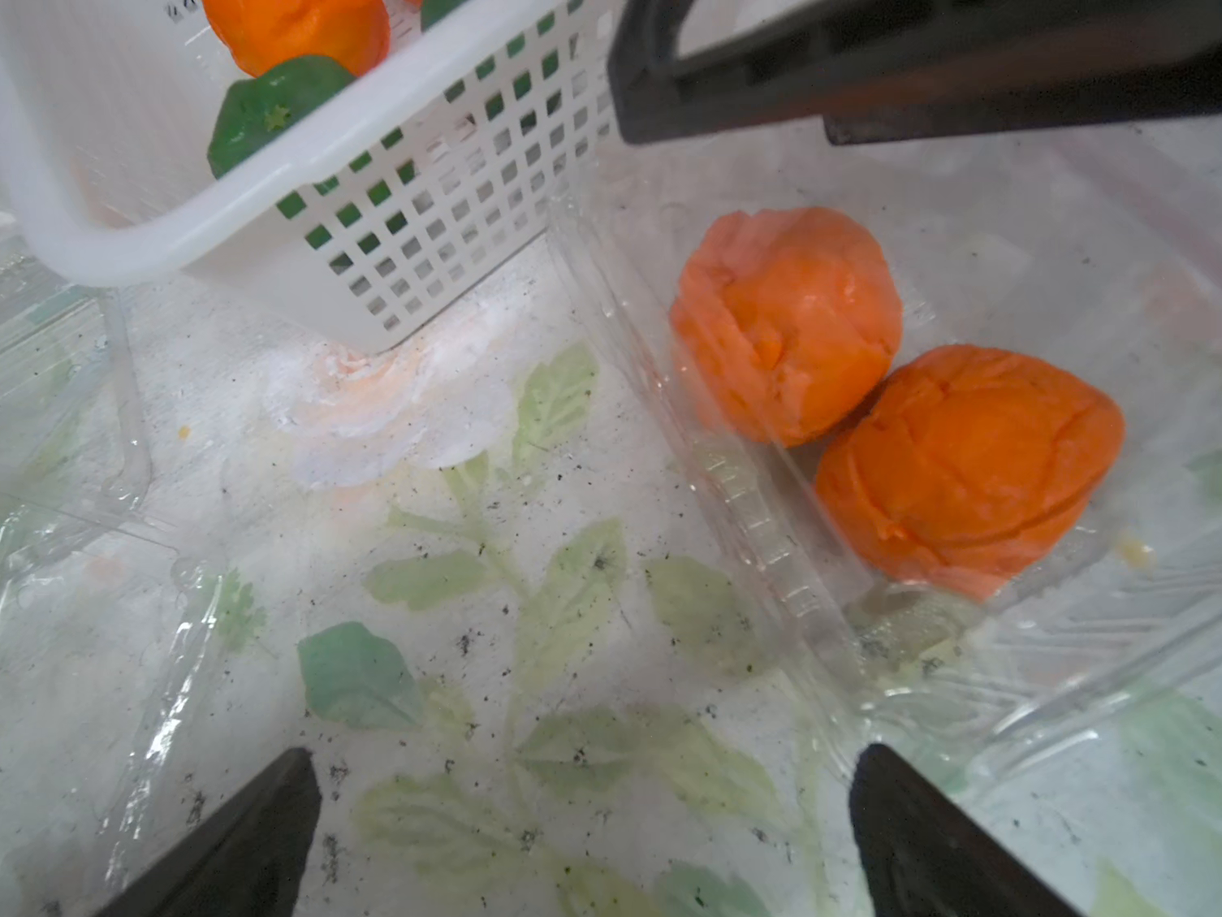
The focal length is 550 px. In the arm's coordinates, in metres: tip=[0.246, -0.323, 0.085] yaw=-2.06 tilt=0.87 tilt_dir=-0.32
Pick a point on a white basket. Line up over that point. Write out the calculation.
White basket: pixel (410, 180)
Spot straight below the gripper: (640, 749)
Gap right in the picture ≈ -0.051 m
Gap up in the picture ≈ 0.141 m
Picture right, in the arm's axes = (cos(yaw), sin(yaw)) = (cos(-2.06), sin(-2.06)) = (-0.470, -0.883)
Picture up, in the arm's axes = (-sin(yaw), cos(yaw)) = (0.883, -0.470)
Move = gap right × picture right + gap up × picture up = -0.051 × (-0.470, -0.883) + 0.141 × (0.883, -0.470) = (0.148, -0.021) m
New position = tip + move = (0.246, -0.323) + (0.148, -0.021) = (0.394, -0.344) m
Length of the move = √(0.148² + (-0.021)²) = 0.149 m
Lined up already (within 0.02 m)? 0.149 ≥ 0.02, so no
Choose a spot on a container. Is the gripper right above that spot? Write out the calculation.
Container: pixel (1060, 248)
Spot straight below the gripper: (640, 749)
Gap right in the picture ≈ 0.151 m
Gap up in the picture ≈ 0.146 m
Picture right, in the arm's axes = (cos(yaw), sin(yaw)) = (cos(-2.06), sin(-2.06)) = (-0.470, -0.883)
Picture up, in the arm's axes = (-sin(yaw), cos(yaw)) = (0.883, -0.470)
Move = gap right × picture right + gap up × picture up = 0.151 × (-0.470, -0.883) + 0.146 × (0.883, -0.470) = (0.058, -0.202) m
New position = tip + move = (0.246, -0.323) + (0.058, -0.202) = (0.304, -0.525) m
Length of the move = √(0.058² + (-0.202)²) = 0.210 m
Lined up (within 0.02 m)? 0.210 ≥ 0.02, so no
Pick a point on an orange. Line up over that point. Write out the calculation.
Orange: pixel (968, 472)
Spot straight below the gripper: (640, 749)
Gap right in the picture ≈ 0.087 m
Gap up in the picture ≈ 0.060 m
Picture right, in the arm's axes = (cos(yaw), sin(yaw)) = (cos(-2.06), sin(-2.06)) = (-0.470, -0.883)
Picture up, in the arm's axes = (-sin(yaw), cos(yaw)) = (0.883, -0.470)
Move = gap right × picture right + gap up × picture up = 0.087 × (-0.470, -0.883) + 0.060 × (0.883, -0.470) = (0.012, -0.105) m
New position = tip + move = (0.246, -0.323) + (0.012, -0.105) = (0.258, -0.428) m
Length of the move = √(0.012² + (-0.105)²) = 0.106 m
Lined up already (within 0.02 m)? 0.106 ≥ 0.02, so no
